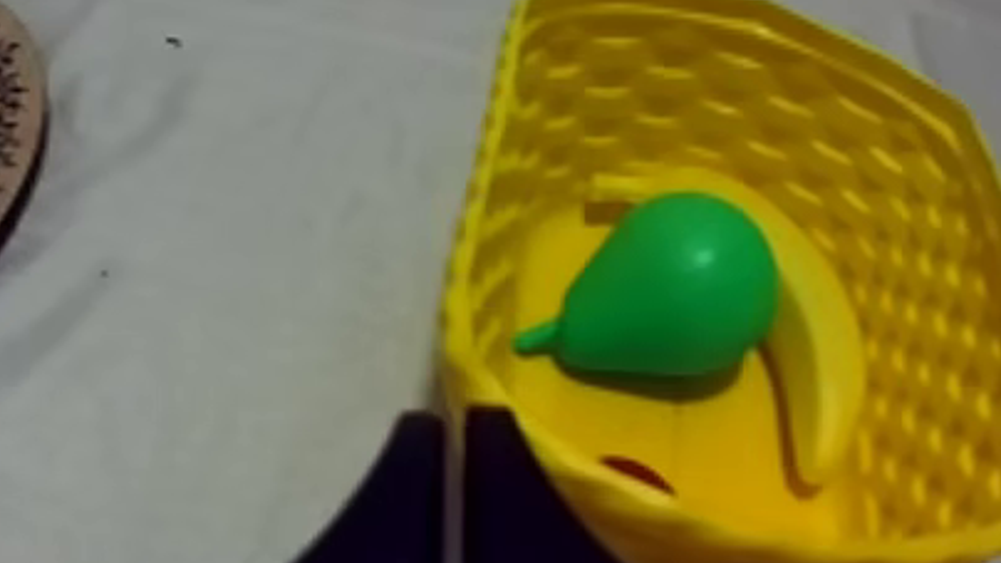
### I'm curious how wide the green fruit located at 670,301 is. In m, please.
0.073 m

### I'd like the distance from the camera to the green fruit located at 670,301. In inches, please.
12.4 in

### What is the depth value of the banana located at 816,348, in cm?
32.9 cm

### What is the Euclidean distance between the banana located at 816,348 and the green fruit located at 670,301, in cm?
6.2 cm

